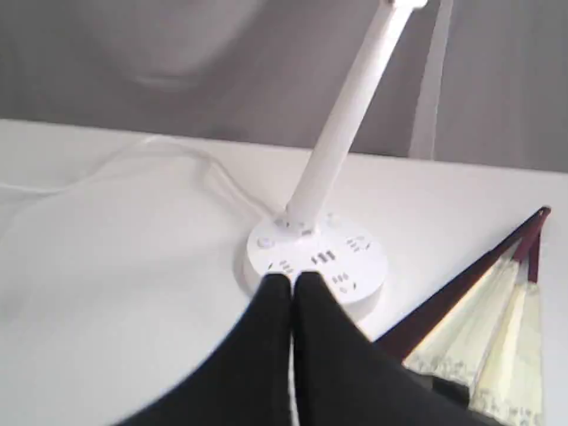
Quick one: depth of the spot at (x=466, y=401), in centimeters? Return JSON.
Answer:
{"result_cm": 46.0}
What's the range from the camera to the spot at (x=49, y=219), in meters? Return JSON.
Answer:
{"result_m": 0.589}
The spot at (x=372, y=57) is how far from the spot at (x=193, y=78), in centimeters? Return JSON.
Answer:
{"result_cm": 120.8}
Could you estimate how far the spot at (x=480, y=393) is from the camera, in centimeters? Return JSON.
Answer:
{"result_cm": 47.0}
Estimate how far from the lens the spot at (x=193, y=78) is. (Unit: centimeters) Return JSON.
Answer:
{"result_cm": 152.3}
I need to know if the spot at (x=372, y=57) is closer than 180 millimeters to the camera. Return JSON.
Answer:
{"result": false}
